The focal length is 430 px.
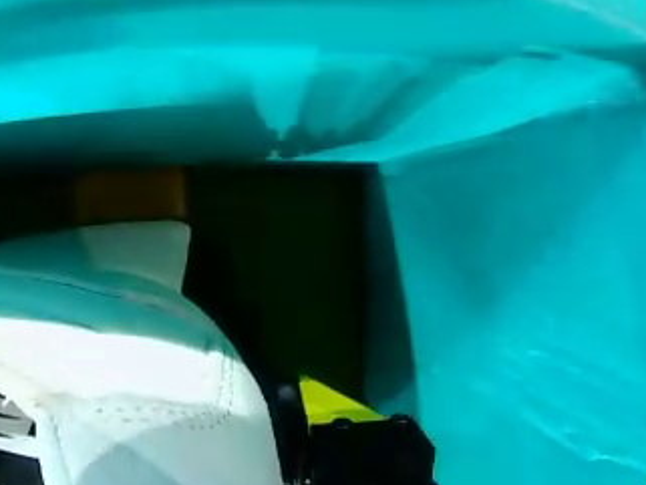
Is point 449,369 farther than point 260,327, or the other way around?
point 260,327

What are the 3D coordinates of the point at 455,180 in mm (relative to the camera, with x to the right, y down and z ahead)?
(33, -15, 101)

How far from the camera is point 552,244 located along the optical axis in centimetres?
7.0

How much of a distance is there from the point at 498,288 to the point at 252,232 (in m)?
0.096

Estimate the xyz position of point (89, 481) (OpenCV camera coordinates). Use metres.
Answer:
(-0.037, 0.041, 0.055)

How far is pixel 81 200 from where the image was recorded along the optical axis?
0.454 ft

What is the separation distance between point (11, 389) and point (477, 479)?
0.107 metres

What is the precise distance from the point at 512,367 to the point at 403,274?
5.8cm

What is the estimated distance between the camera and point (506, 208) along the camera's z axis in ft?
0.272

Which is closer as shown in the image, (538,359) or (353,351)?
(538,359)

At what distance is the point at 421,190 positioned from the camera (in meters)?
0.119

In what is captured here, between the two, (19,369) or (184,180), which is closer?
(19,369)

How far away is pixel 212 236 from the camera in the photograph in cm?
15.3

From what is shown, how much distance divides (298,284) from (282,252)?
0.047 feet

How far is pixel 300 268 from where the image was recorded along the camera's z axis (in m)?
0.163

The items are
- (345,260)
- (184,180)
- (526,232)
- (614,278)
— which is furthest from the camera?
(345,260)

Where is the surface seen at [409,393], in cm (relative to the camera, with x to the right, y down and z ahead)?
(3.0, 5.0, 13.3)

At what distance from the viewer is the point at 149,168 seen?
0.138 m

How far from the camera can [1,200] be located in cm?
13.1

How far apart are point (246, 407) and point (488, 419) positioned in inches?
2.20

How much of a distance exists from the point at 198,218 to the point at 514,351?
11.5 cm

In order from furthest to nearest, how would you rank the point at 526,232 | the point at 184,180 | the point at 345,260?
1. the point at 345,260
2. the point at 184,180
3. the point at 526,232

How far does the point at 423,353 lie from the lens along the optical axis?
124mm
